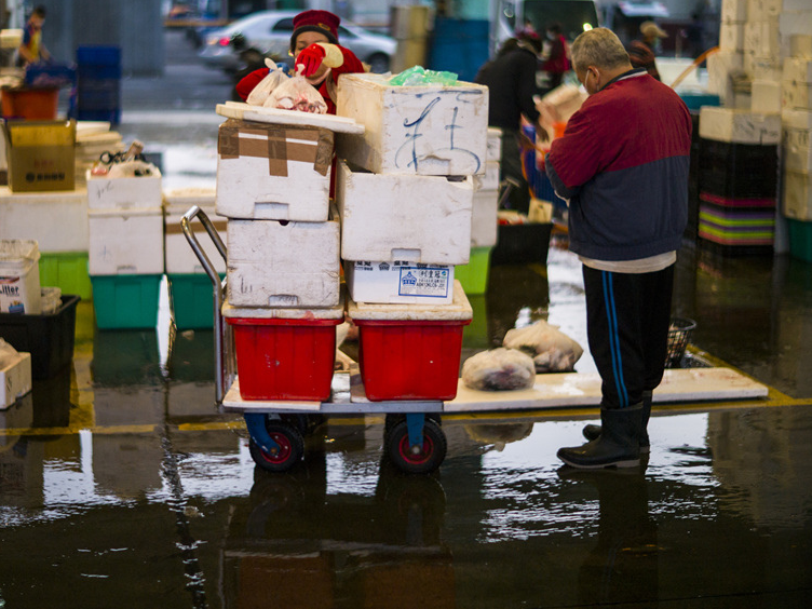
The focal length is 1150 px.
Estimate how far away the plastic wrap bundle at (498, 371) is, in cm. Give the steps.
Edges: (461, 368), (535, 368)
True span: about 39.2 cm
Apparent span = 535 - 461 = 74 px
Depth = focal length * true span / apparent span = 1150 * 39.2 / 74 = 609.2 cm
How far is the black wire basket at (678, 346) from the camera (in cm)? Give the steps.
Edges: (684, 317), (673, 368)
True span: about 30.1 cm
Apparent span = sqrt((684 - 673)^2 + (368 - 317)^2) = 52 px
Depth = focal length * true span / apparent span = 1150 * 30.1 / 52 = 665.7 cm
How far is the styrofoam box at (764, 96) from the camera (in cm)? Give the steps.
Edges: (765, 79), (765, 113)
True span: about 29.0 cm
Apparent span = 113 - 79 = 34 px
Depth = focal length * true span / apparent span = 1150 * 29.0 / 34 = 980.9 cm
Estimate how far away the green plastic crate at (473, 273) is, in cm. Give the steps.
Edges: (473, 246), (473, 294)
True span: about 35.3 cm
Apparent span = 294 - 246 = 48 px
Depth = focal length * true span / apparent span = 1150 * 35.3 / 48 = 845.7 cm
